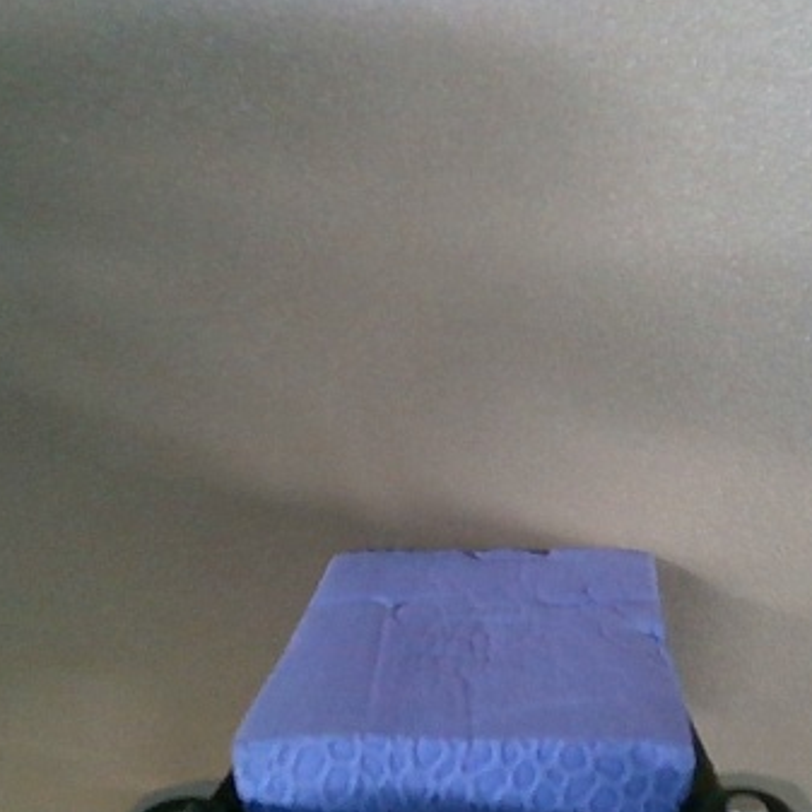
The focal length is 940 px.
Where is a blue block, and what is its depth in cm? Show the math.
Position in the image: (468, 750)
Endpoints: (234, 751), (692, 751)
Size in pixels = 692 - 234 = 458 px
Actual size ≈ 5.5 cm
Distance from the camera = focal length * actual size / size in pixels = 940 * 5.5 / 458 = 11.3 cm
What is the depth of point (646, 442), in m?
0.162
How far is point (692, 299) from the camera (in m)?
0.154
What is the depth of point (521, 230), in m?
0.152
